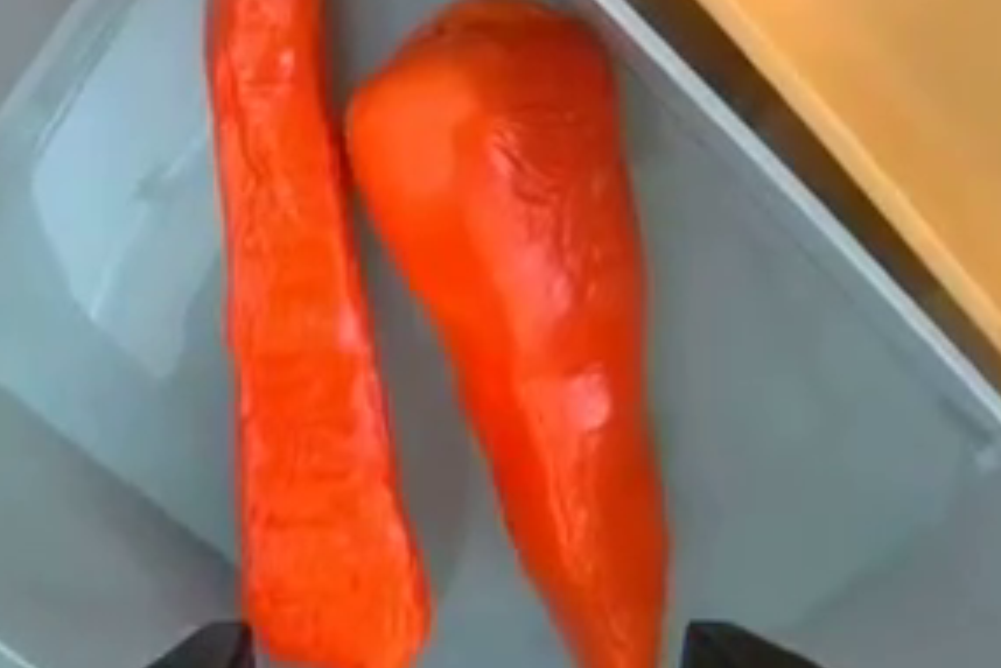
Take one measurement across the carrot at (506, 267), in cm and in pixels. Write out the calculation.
Real size ≈ 11.5 cm
Endpoints: (459, 0), (578, 664)
Apparent size = √((578 − 459)² + (664 − 0)²) = 675 px
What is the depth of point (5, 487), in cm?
21.1
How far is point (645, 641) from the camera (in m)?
0.203
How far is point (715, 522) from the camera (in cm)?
22.3
